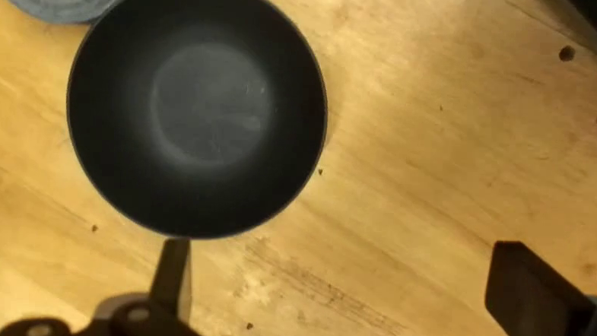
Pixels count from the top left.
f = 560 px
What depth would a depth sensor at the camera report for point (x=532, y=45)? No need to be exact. About 39 cm
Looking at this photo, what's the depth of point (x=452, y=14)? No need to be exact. About 39 cm
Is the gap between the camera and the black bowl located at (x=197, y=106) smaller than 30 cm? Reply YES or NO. NO
